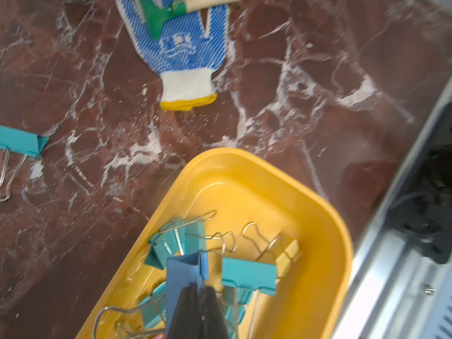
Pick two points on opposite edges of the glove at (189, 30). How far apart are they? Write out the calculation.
Actual span ≈ 14.2 cm
Opposite edges: (138, 53), (228, 14)
Apparent span = √((228 - 138)² + (53 - 14)²) = 98 px
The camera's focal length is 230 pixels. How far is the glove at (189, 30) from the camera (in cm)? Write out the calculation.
Distance = focal length × actual span / apparent span = 230 × 14.2 / 98 = 33.3 cm
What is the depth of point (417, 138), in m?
0.297
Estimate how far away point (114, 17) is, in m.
0.327
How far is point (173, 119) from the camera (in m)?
0.291
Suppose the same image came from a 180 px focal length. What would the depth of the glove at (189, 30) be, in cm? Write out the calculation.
Distance = focal length × actual span / apparent span = 180 × 14.2 / 98 = 26.1 cm
